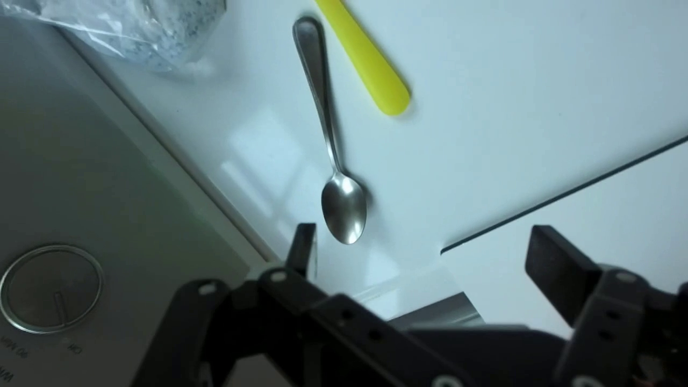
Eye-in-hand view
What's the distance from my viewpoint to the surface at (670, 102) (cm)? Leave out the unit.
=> 25.2
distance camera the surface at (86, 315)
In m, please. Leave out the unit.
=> 0.244
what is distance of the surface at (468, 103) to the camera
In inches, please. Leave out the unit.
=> 10.5
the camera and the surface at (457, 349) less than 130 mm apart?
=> yes
